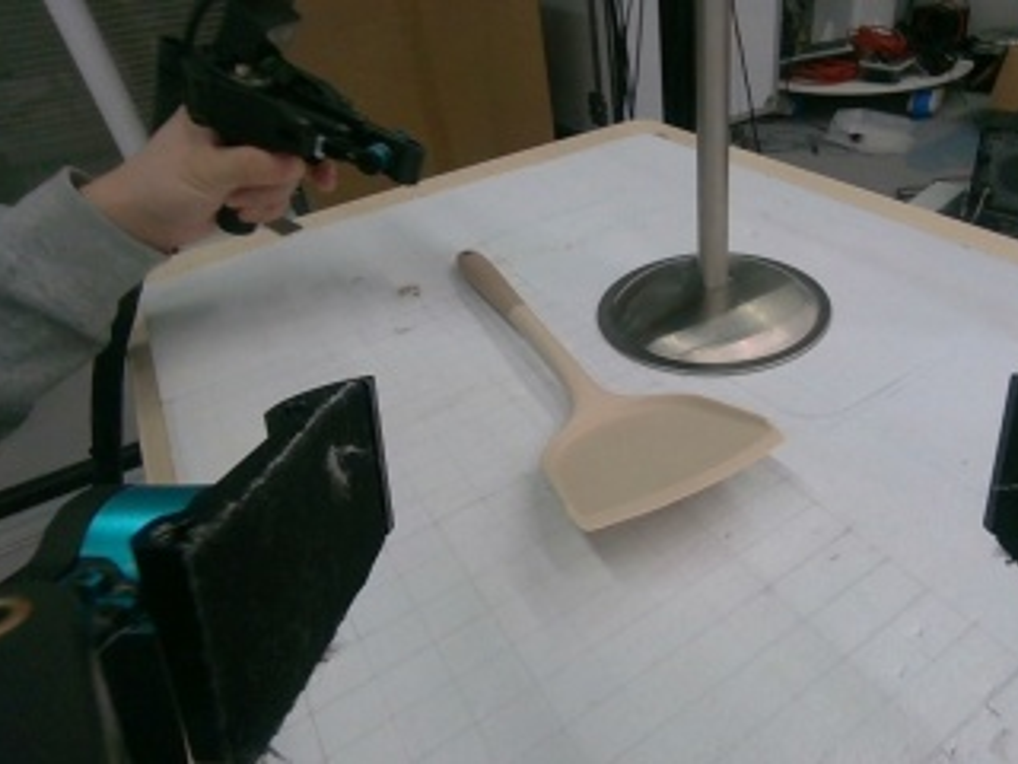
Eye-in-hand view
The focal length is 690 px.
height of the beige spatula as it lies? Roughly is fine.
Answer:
0.03 m
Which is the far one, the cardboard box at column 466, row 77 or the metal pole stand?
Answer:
The cardboard box
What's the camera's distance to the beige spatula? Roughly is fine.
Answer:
0.31 m
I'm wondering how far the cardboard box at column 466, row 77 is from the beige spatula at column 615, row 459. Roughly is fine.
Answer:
2.06 m
